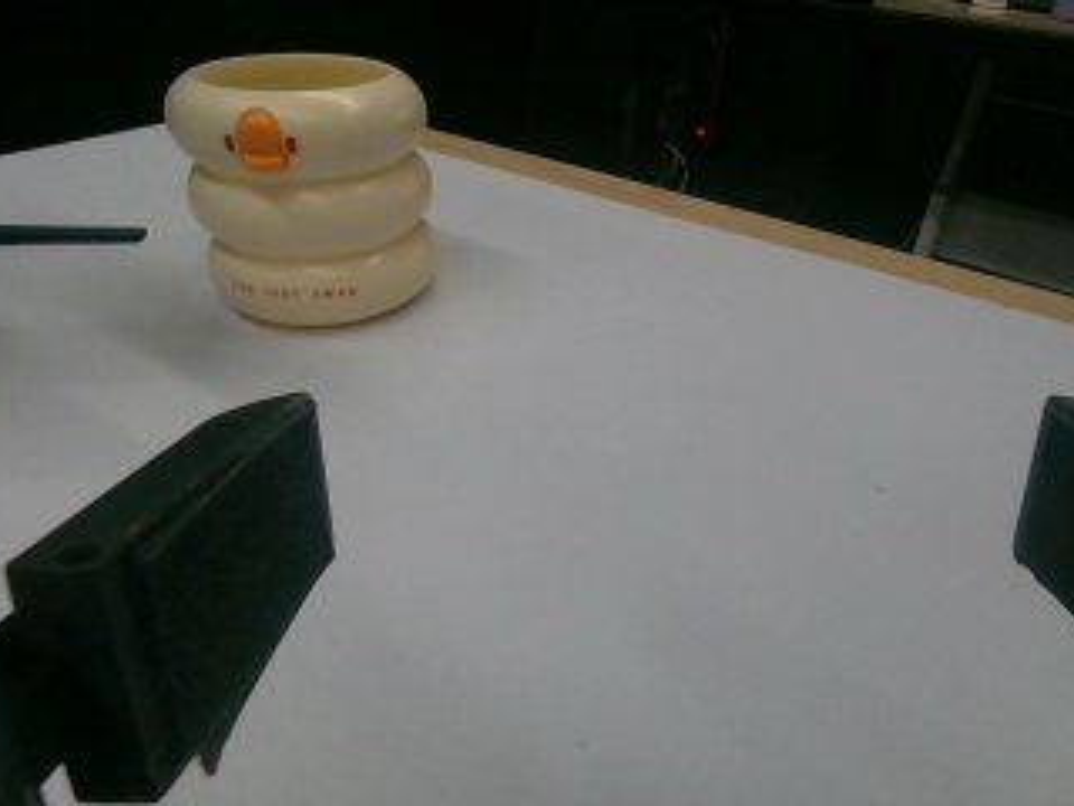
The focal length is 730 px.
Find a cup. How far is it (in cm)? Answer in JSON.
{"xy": [303, 186], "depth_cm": 28.5}
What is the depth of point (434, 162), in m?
0.52
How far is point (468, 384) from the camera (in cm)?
29.2
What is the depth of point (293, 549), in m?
0.08
